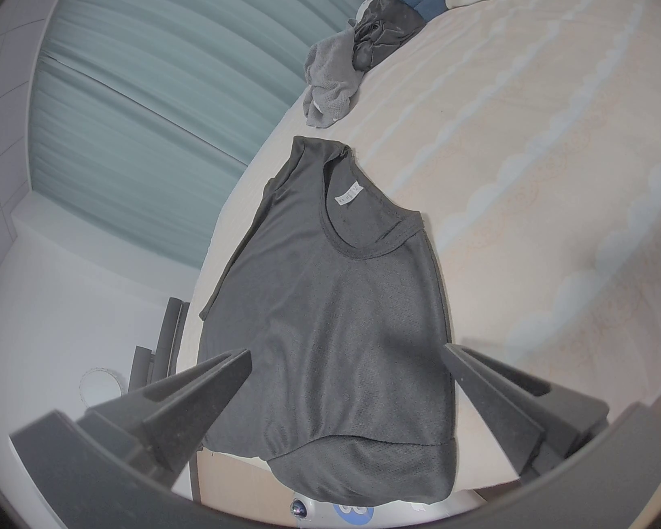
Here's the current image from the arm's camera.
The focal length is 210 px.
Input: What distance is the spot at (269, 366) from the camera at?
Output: ~22.6cm
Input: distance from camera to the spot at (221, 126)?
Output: ~126.5cm
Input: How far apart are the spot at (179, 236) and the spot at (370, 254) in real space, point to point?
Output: ~260.9cm
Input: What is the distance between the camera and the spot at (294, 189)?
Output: ~35.0cm
